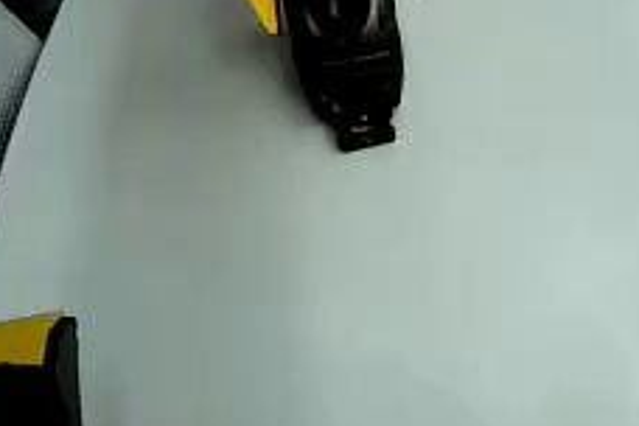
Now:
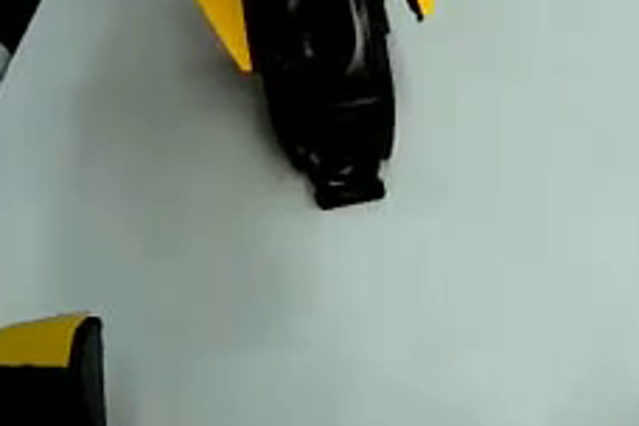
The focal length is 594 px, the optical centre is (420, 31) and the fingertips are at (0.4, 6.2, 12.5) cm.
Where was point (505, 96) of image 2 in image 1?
[496, 71]
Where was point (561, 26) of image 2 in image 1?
[545, 7]
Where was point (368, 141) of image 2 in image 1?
[384, 91]
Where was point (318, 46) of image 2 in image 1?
[341, 6]
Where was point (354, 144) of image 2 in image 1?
[371, 95]
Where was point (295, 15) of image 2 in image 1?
out of view
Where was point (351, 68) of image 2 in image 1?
[366, 29]
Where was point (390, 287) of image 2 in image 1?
[395, 263]
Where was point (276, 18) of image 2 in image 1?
out of view
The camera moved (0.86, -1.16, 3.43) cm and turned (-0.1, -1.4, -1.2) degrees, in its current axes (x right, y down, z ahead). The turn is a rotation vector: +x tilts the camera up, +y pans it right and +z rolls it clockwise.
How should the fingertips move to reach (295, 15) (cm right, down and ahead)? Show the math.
Match in image 1: out of view, so can't triangulate
Depth ≈ 18.4 cm
Right of the camera = (x − centre x) × depth ÷ focal length = (295 − 420) × 18.4 ÷ 594 = -3.9 cm
Down from the camera = (y − centre y) × depth ÷ focal length = (15 − 31) × 18.4 ÷ 594 = -0.5 cm
Offset = (right, down, depth) − fingertips = (-3.9, -0.5, 18.4) − (0.4, 6.2, 12.5) = (-4.3, -6.7, 5.9) cm
If I closed now, would that point be between the fingertips? no
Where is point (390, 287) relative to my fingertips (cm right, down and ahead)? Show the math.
Match in image 1: (395, 263)
Lens distortion: too large to triangulate
Depth ≈ 17.1 cm
Right of the camera ≈ -0.9 cm
Down from the camera ≈ 7.9 cm
Offset = (right, down, depth) − fingertips = (-0.9, 7.9, 17.1) − (0.4, 6.2, 12.5) = (-1.3, 1.7, 4.6) cm
If I closed now, would that point be between the fingertips? no
